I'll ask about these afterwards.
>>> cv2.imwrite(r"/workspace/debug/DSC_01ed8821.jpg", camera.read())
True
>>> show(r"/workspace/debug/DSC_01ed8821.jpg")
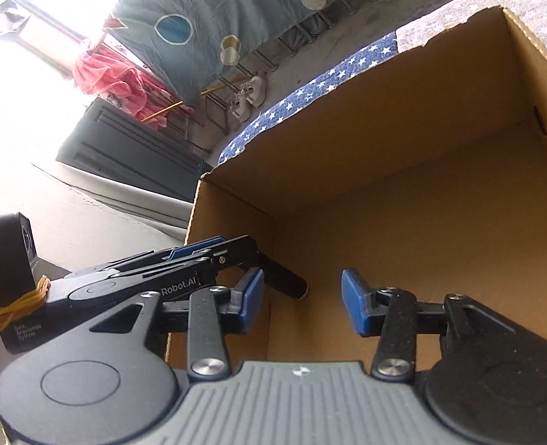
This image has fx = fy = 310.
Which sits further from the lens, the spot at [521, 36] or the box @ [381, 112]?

the box @ [381, 112]

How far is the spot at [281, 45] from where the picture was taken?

166.0 cm

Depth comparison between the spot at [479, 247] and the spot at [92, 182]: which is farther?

the spot at [92, 182]

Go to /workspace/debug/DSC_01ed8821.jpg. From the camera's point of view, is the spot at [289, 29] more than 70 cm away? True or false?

true

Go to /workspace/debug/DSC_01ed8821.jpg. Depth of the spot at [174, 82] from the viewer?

180.2 cm

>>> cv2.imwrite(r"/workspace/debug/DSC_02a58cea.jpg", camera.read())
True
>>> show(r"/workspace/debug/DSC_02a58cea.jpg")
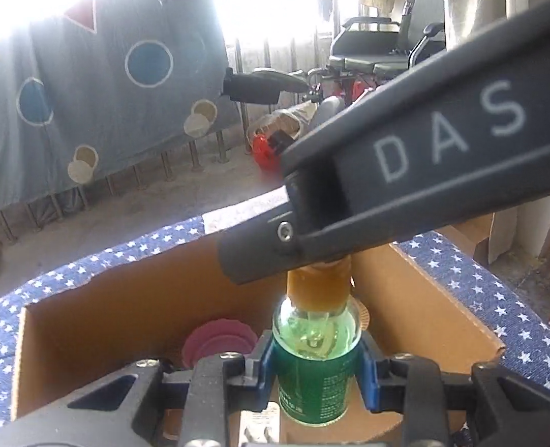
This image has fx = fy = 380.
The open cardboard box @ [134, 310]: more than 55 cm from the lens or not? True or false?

false

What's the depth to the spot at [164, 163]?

183.8 cm

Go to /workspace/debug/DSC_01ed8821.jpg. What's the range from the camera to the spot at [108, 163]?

119.0 cm

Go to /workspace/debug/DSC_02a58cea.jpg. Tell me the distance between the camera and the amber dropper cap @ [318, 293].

10.3 cm

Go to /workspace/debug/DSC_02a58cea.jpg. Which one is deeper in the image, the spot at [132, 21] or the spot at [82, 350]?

the spot at [132, 21]

